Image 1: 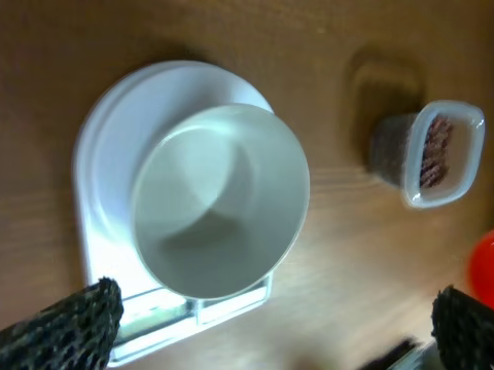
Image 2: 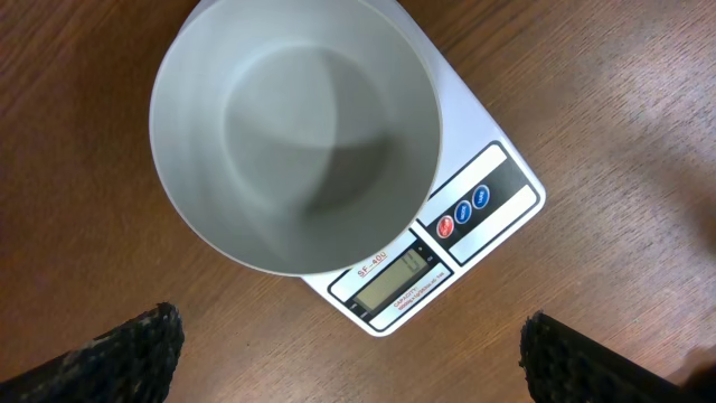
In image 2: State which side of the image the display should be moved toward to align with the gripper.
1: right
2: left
2
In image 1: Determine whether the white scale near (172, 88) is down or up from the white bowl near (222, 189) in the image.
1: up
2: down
1
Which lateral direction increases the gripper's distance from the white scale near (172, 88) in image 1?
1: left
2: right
2
